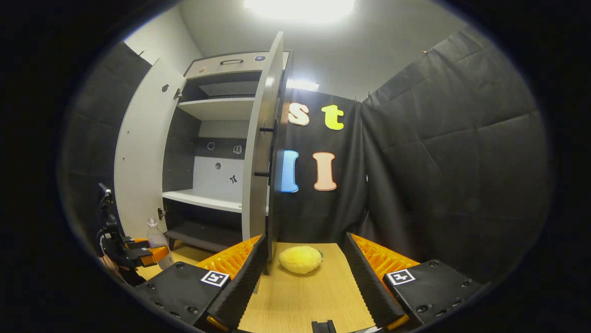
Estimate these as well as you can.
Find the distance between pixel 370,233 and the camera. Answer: 0.967 metres
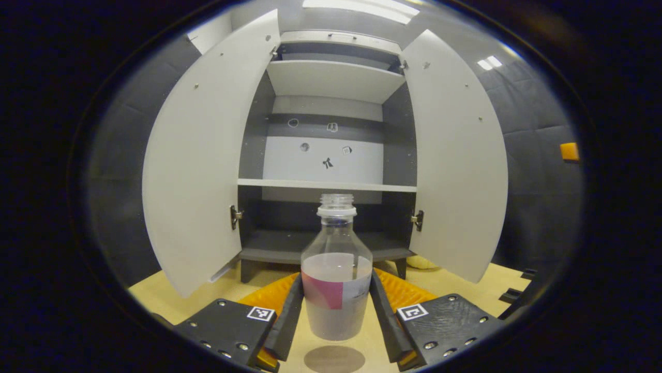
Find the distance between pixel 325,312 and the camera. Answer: 0.097 metres
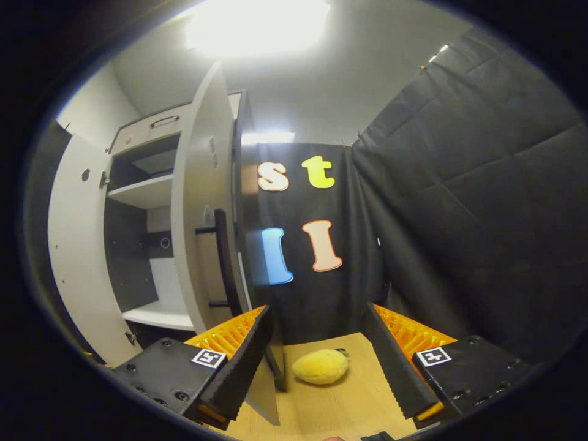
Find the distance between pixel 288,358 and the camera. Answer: 0.686 metres
